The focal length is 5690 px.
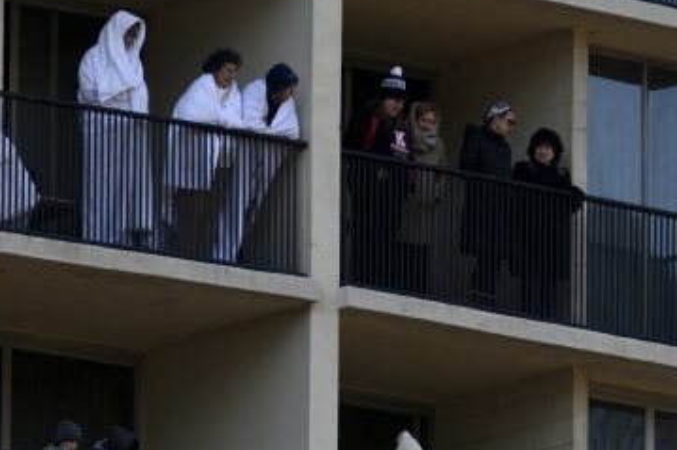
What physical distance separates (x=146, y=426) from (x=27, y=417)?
1464mm

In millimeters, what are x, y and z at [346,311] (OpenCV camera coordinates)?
(73, 843, 55308)

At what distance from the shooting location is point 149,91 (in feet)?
189

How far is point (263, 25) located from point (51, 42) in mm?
2181

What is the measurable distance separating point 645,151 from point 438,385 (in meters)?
3.53

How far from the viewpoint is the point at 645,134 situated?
59.5 m

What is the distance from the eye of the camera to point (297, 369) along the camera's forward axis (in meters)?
55.1

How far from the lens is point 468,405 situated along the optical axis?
58.6 m

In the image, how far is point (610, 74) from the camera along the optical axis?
59.4 meters

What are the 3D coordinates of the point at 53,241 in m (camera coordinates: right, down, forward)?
(-2.68, 0.16, 53.52)

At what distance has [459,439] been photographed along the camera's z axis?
58.7 m

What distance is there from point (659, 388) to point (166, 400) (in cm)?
517

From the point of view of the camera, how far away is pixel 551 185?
2259 inches

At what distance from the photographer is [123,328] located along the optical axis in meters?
56.0

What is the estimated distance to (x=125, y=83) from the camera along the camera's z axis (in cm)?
5504

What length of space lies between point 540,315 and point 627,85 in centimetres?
367

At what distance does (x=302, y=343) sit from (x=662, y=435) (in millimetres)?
5257

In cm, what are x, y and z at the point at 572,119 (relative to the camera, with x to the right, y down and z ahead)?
(240, -108, 5849)
